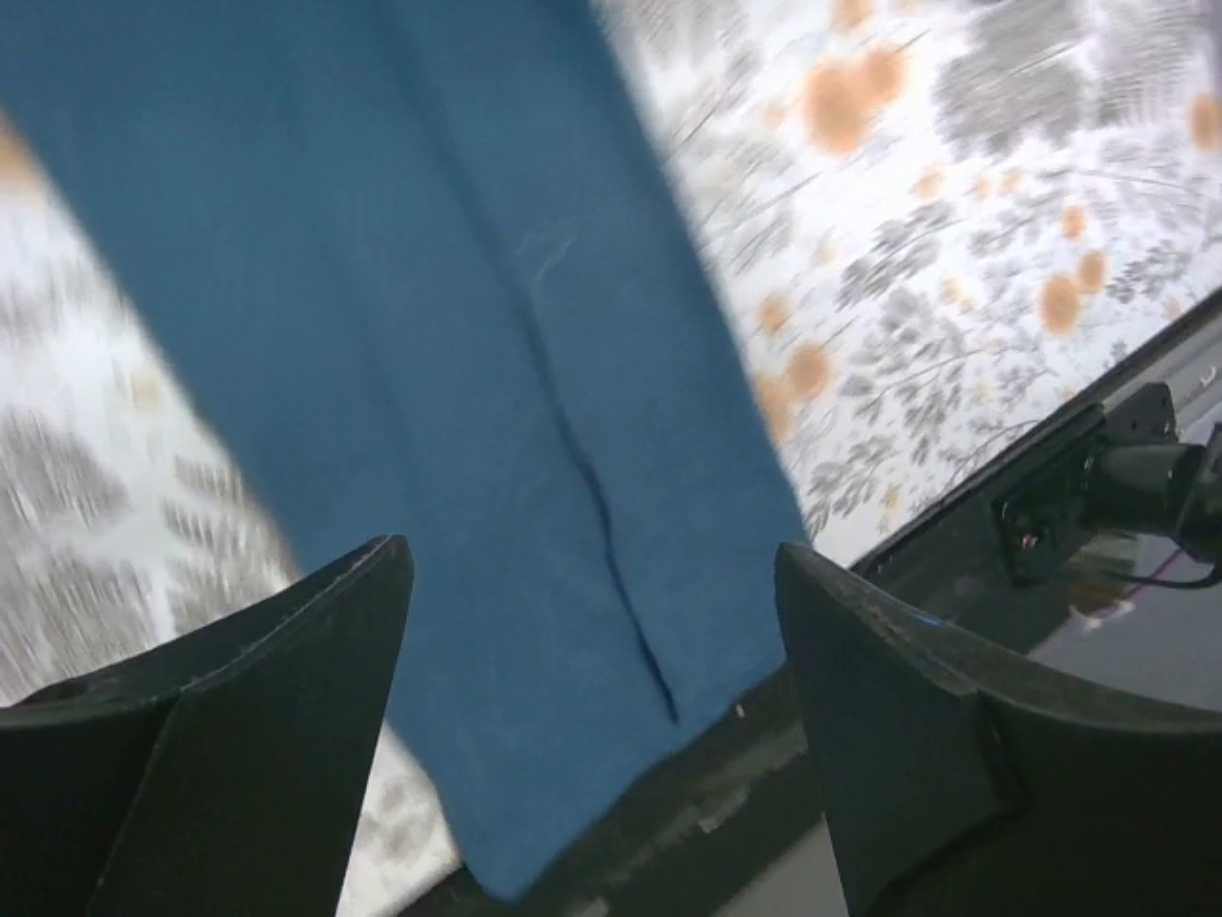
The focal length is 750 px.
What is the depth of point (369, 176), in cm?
29.2
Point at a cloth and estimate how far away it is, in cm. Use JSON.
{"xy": [319, 199], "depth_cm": 28.4}
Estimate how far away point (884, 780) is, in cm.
9.3
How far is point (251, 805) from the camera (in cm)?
8.3
